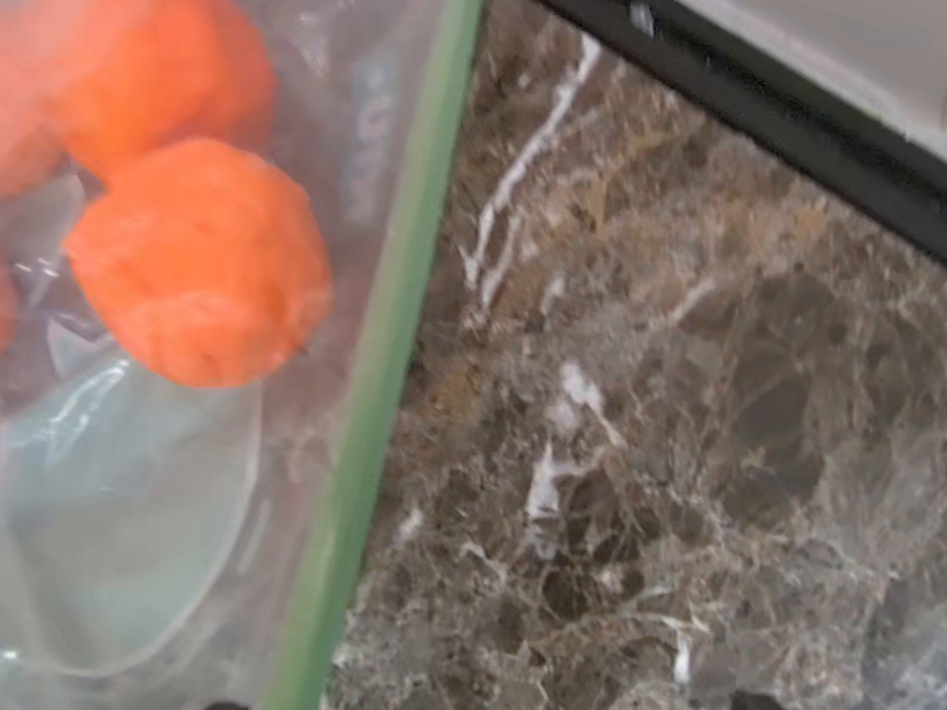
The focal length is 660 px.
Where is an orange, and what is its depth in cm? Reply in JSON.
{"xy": [195, 250], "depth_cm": 17.4}
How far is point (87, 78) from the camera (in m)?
0.193
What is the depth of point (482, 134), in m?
0.225
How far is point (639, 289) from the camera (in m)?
0.201
